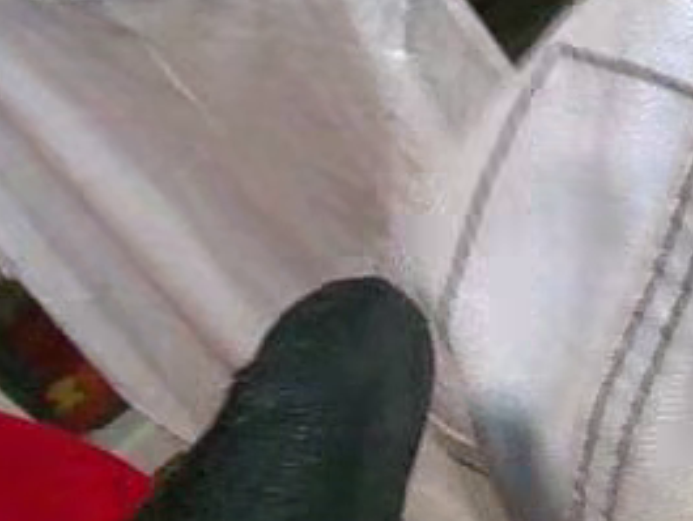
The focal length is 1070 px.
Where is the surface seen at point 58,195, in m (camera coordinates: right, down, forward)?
(-0.163, -0.037, 0.650)

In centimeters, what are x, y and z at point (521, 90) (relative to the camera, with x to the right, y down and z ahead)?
(2.1, -2.1, 12.8)

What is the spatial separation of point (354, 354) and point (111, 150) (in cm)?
55.2

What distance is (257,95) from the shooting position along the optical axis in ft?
1.86

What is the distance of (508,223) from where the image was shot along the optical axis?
0.413 ft

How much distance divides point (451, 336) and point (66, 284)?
0.60 meters

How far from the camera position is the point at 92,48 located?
57.7 cm

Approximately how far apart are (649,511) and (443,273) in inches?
1.75

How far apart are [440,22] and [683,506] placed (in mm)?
447

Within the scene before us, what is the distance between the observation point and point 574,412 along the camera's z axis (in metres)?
0.11

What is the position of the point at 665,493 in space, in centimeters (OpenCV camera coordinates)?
(3.0, 2.3, 9.9)

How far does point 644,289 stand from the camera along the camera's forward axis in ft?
0.35

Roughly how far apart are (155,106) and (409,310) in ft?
1.68

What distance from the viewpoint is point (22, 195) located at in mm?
658

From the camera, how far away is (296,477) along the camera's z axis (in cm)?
7.1

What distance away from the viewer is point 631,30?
113mm

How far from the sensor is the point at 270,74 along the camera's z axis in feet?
1.82

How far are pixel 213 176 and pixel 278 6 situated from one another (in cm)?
13.1
